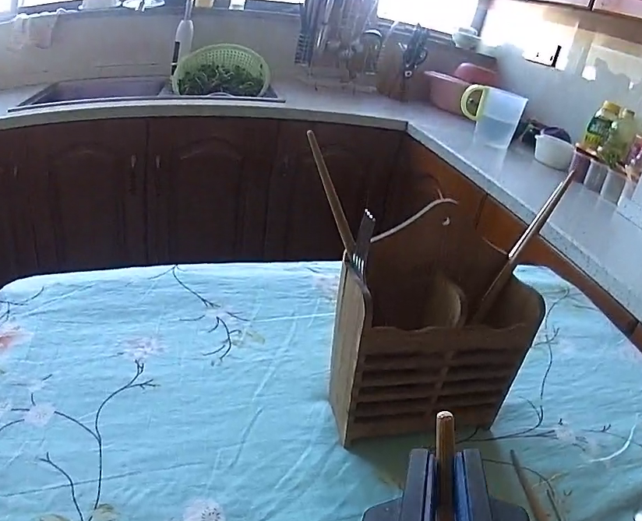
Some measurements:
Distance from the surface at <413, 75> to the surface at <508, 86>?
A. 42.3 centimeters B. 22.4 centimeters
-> A.
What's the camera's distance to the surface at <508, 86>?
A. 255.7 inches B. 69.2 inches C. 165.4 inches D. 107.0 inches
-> B.
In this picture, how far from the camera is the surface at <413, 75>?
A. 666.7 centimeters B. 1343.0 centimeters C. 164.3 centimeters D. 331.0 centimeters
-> C.
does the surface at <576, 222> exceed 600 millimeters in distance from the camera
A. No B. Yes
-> B.
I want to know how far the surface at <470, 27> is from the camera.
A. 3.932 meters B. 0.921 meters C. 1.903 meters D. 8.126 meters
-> C.
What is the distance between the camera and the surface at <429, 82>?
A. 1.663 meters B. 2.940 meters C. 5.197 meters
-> A.
